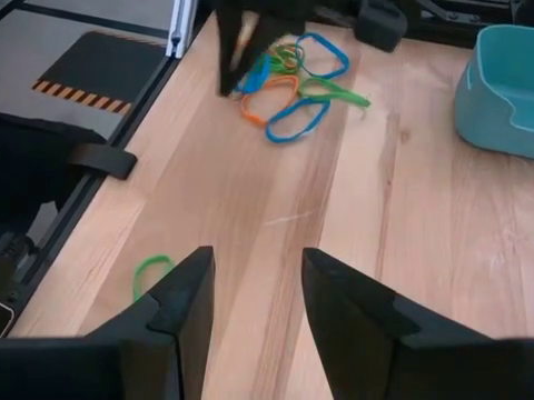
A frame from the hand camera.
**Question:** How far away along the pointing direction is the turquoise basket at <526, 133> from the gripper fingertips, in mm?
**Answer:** roughly 188 mm

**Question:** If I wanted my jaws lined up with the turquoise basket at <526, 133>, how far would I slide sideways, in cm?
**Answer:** 22.7 cm to the right

